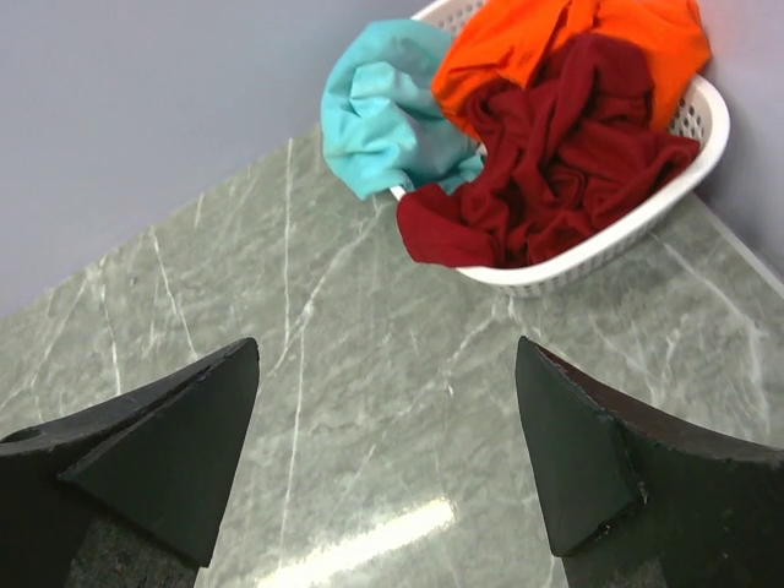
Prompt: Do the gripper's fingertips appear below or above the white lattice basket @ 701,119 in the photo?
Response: below

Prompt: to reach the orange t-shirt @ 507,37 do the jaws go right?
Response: yes

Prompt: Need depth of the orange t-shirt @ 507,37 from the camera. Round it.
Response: approx. 44cm

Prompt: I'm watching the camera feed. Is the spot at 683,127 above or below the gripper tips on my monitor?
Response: above

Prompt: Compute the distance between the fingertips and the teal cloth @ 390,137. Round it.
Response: approx. 33cm

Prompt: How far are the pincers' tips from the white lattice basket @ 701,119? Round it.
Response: approx. 35cm

